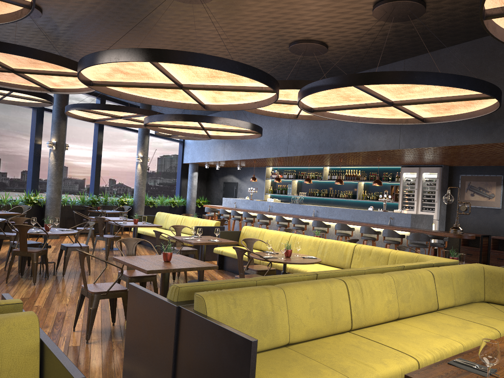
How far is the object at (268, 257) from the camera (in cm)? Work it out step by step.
Endpoints: (262, 257), (276, 257)
Physical size ≈ 19.1 cm
Size in the image = 276 − 262 = 14 px
Focal length ≈ 440 px
Depth = focal length × physical size / size in the image = 440 × 19.1 / 14 = 600.3 cm
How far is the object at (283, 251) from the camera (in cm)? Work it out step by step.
Endpoints: (280, 242), (282, 259)
Physical size ≈ 22.7 cm
Size in the image = √((282 − 280)² + (259 − 242)²) = 17 px
Depth = focal length × physical size / size in the image = 440 × 22.7 / 17 = 587.5 cm
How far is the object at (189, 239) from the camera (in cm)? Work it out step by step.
Endpoints: (182, 238), (194, 238)
Physical size ≈ 21.9 cm
Size in the image = 194 − 182 = 12 px
Depth = focal length × physical size / size in the image = 440 × 21.9 / 12 = 803.0 cm
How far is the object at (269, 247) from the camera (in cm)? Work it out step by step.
Endpoints: (269, 239), (270, 254)
Physical size ≈ 21.0 cm
Size in the image = √((270 − 269)² + (254 − 239)²) = 15 px
Depth = focal length × physical size / size in the image = 440 × 21.0 / 15 = 616.0 cm
